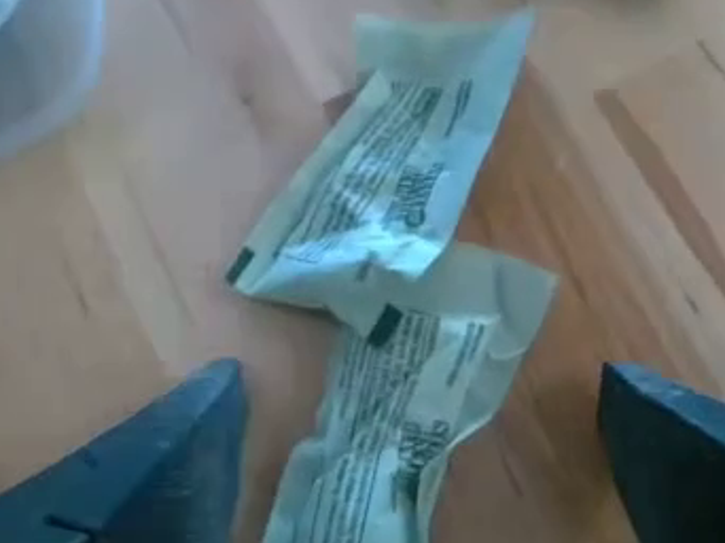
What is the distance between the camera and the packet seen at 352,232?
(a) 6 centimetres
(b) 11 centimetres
b
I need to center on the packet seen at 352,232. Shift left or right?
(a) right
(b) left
b
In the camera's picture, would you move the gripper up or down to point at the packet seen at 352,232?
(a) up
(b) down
a
